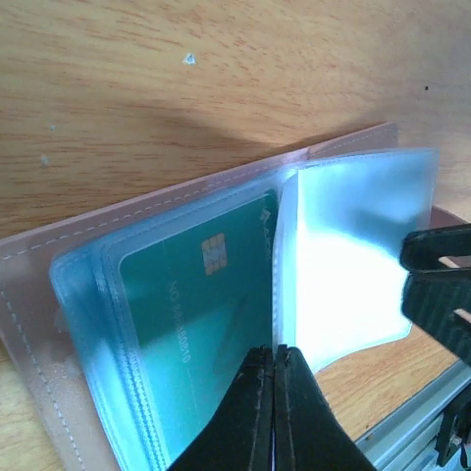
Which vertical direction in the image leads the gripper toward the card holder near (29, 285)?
up
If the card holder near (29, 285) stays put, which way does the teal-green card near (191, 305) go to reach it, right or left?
left
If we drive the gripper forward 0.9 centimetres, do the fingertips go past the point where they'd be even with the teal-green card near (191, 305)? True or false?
False.
